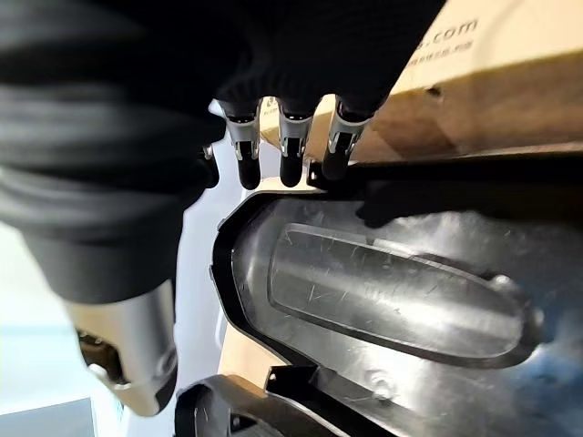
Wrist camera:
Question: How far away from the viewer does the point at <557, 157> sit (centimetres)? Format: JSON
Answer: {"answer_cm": 11.2}

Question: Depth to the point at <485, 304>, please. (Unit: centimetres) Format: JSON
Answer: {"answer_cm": 12.2}

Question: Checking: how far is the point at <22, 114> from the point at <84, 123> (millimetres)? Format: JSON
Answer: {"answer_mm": 7}

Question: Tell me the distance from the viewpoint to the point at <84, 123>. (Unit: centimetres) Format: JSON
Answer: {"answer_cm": 3.7}

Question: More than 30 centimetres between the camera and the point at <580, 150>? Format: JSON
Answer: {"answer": false}

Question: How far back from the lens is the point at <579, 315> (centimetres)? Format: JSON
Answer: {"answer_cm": 10.2}

